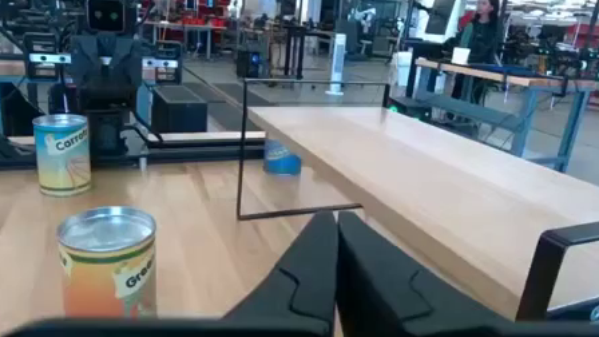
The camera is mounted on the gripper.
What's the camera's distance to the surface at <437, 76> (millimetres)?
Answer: Around 3223 millimetres.
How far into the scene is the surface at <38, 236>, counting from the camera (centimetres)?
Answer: The depth is 47.6 centimetres.
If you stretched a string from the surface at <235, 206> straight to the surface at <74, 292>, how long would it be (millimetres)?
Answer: Roughly 318 millimetres.
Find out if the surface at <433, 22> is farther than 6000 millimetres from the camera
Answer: no
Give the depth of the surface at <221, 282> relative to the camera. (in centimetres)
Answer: The camera is 43.1 centimetres from the surface at <221, 282>.
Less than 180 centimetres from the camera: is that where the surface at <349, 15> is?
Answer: no
